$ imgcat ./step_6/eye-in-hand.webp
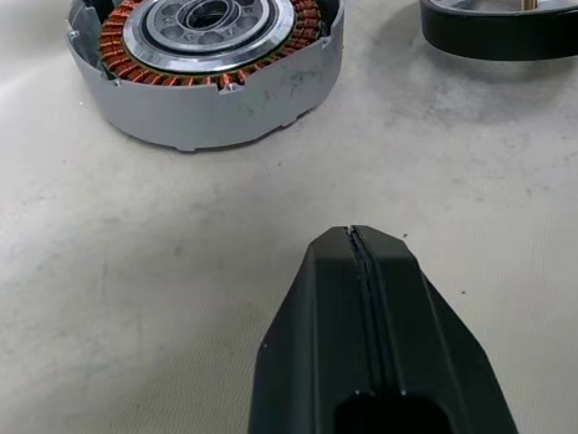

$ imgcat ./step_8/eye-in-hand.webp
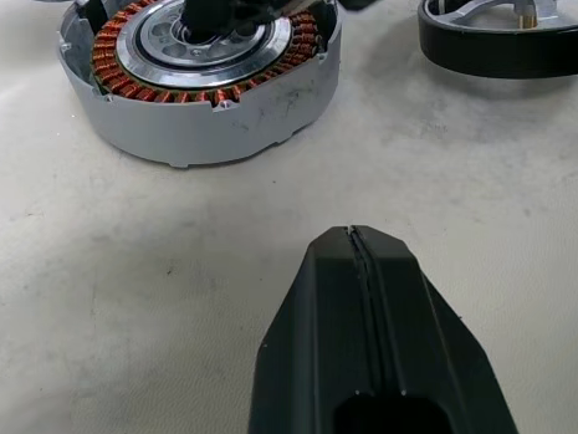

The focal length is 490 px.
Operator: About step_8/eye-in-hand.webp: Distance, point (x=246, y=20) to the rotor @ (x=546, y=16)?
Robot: I'd say 9.4 cm.
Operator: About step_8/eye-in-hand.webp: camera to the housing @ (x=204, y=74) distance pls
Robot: 15.2 cm, roughly.
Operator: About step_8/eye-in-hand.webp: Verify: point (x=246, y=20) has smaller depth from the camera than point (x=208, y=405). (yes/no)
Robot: no
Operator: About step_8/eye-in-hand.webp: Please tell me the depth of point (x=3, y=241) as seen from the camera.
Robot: Approximately 14.5 cm.
